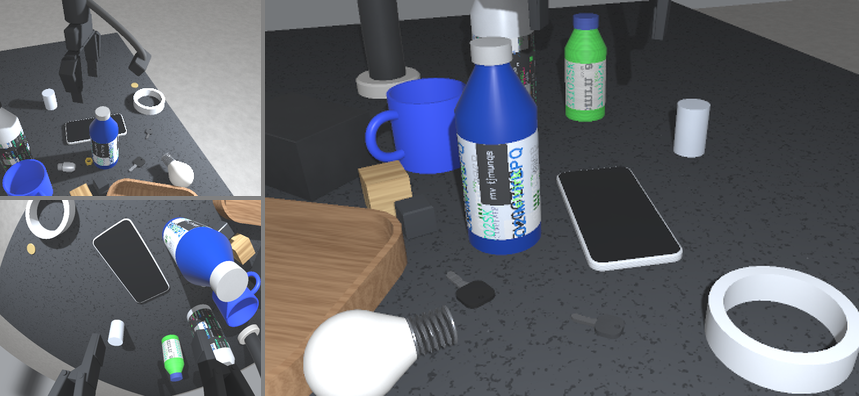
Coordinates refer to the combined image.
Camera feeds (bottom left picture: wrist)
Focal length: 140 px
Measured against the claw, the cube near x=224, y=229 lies right.
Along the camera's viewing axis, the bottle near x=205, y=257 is 0.11 m out.
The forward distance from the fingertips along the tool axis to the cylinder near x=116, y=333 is 0.12 m.
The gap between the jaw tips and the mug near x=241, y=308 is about 0.27 m.
